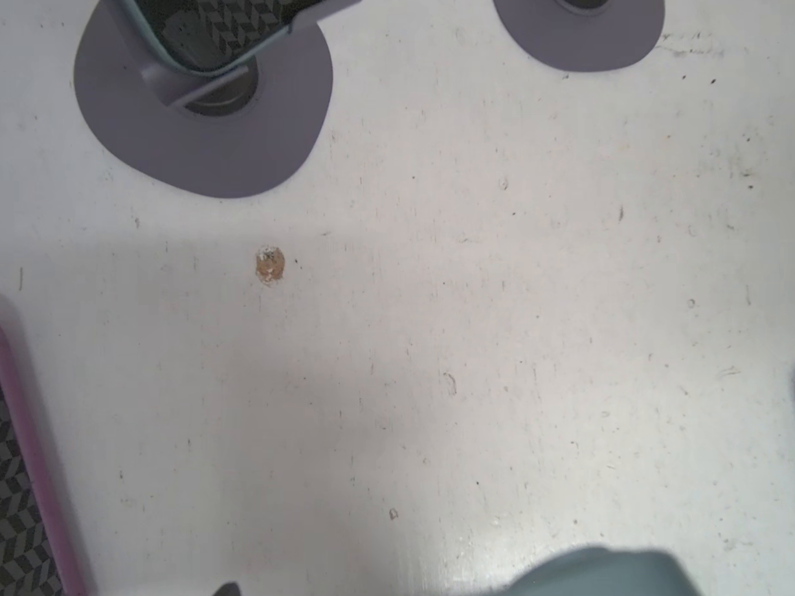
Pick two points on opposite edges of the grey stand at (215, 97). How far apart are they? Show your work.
True span ≈ 8.7 cm
Edge pixels: (80, 106), (331, 90)
Span in the image = √((331 - 80)² + (106 - 90)²) = 252 px
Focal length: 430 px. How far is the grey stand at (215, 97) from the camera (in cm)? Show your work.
Depth = focal length × true span / span in the image = 430 × 8.7 / 252 = 14.8 cm
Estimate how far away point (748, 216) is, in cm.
19.7
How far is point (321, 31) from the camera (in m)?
0.17
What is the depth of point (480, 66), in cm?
17.9
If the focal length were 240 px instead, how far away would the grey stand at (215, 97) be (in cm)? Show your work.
Depth = focal length × true span / span in the image = 240 × 8.7 / 252 = 8.3 cm
